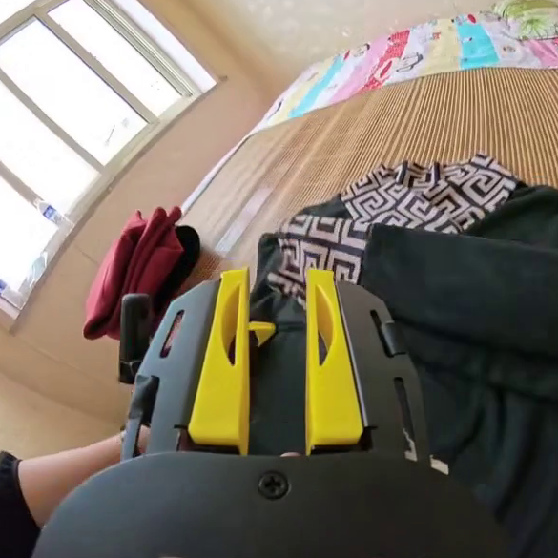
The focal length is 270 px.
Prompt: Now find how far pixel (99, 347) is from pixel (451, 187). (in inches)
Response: Just about 71.4 in.

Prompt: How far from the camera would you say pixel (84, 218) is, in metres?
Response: The depth is 1.254 m.

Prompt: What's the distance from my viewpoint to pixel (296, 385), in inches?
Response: It's 11.7 in away.

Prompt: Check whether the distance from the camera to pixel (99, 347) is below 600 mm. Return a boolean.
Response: false

